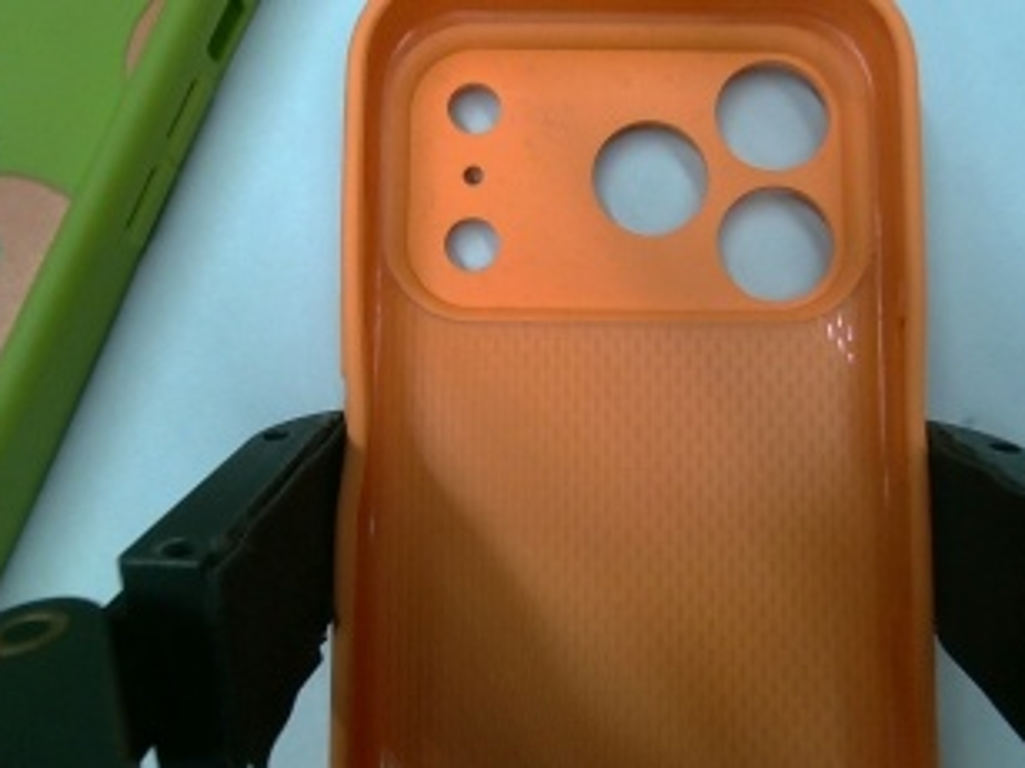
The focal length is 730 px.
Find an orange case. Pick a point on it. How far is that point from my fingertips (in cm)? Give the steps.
Where the fingertips would meet: pixel (610, 442), depth ≈ 11.2 cm
Orange case: pixel (632, 485), depth ≈ 8.8 cm
Ahead = object depth - fingertip depth = 8.8 - 11.2 = -2.4 cm
Right of the fingertips ≈ 0.1 cm
Down from the fingertips ≈ 0.4 cm
Distance = √(ahead² + right² + down²) = √((-2.4)² + 0.1² + 0.4²) = 2.4 cm
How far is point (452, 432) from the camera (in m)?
0.09
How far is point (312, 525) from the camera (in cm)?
7.6
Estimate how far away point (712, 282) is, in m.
0.09
